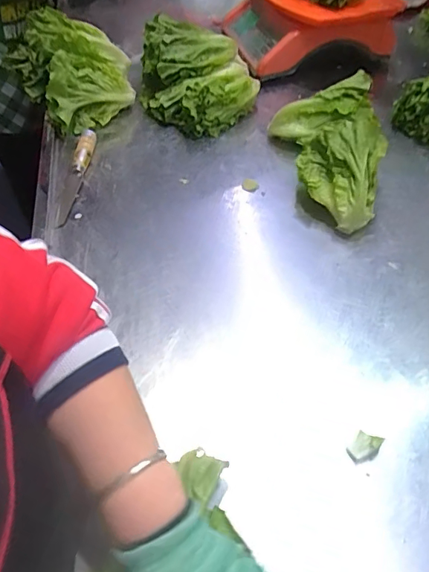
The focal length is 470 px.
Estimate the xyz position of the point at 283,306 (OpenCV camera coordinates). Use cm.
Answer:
(8.4, 2.5, 57.1)

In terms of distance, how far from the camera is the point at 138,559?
31.9cm

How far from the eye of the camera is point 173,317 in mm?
556

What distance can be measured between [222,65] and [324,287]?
471 mm

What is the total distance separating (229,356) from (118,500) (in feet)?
0.735

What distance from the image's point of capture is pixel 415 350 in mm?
533

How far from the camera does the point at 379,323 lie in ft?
1.823

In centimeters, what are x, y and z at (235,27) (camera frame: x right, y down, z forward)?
(4.5, -55.8, 98.6)

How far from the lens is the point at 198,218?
0.682 metres

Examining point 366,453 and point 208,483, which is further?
point 366,453

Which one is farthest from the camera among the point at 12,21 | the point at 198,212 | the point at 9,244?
the point at 12,21

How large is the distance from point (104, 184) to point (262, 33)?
0.478 metres

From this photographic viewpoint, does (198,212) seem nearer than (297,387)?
No

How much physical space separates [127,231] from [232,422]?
0.306 m

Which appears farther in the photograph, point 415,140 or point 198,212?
point 415,140

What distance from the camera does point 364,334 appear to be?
0.543m

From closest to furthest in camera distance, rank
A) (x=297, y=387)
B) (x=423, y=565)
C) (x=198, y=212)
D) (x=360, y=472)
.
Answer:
(x=423, y=565), (x=360, y=472), (x=297, y=387), (x=198, y=212)

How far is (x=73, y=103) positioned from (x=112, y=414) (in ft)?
1.979

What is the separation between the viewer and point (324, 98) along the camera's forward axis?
0.725 metres

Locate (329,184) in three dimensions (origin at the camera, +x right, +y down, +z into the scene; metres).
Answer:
(0.157, -0.139, 0.637)

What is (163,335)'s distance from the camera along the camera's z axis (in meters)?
0.540

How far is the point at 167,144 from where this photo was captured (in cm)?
76.9

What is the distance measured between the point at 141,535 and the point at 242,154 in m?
0.592
